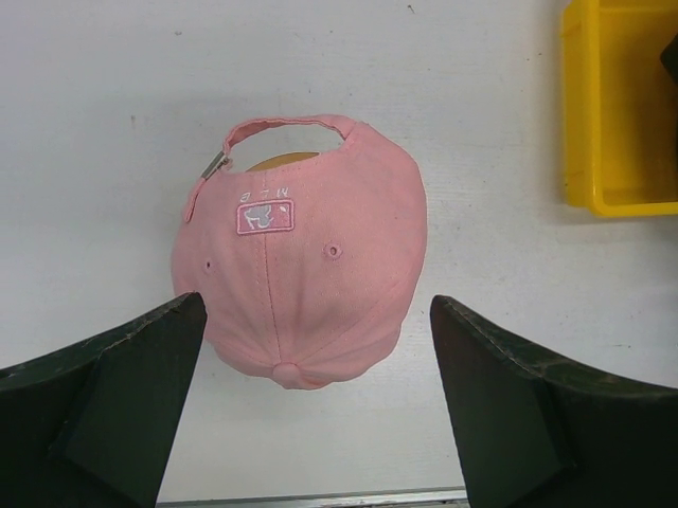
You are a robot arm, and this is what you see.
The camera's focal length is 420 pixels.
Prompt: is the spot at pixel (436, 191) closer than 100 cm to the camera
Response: Yes

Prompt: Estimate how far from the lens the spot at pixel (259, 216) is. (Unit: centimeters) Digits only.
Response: 21.4

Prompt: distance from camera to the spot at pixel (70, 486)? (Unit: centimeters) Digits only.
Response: 7.8

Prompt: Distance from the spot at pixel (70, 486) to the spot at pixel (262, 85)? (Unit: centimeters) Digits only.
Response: 42.3

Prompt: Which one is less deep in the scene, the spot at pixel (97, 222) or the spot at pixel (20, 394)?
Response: spot at pixel (20, 394)

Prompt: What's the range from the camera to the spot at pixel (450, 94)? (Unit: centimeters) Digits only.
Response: 45.0

